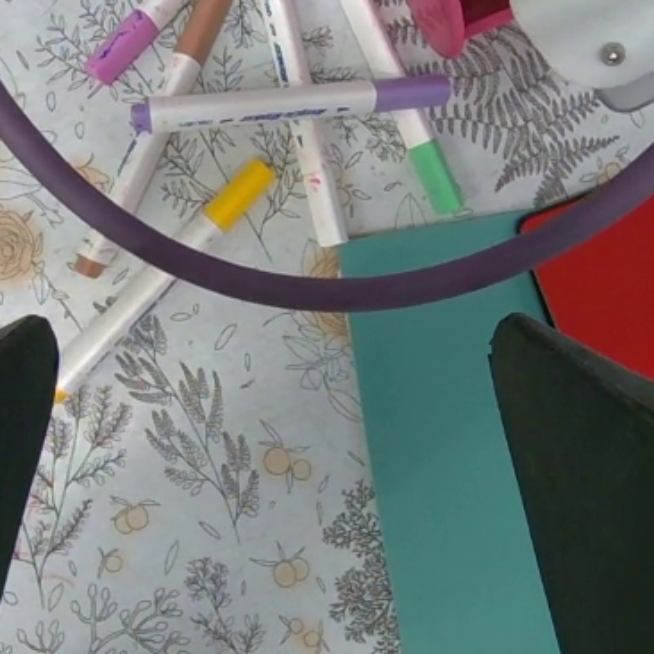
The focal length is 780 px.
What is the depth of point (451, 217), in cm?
32.4
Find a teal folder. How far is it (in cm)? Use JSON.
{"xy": [467, 586], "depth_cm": 32.2}
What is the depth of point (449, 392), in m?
0.321
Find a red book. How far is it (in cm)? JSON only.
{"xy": [629, 283], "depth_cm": 32.5}
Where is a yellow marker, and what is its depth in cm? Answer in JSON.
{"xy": [245, 188], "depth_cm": 30.2}
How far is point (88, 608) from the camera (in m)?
0.306
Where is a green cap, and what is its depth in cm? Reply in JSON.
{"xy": [445, 201], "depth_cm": 31.5}
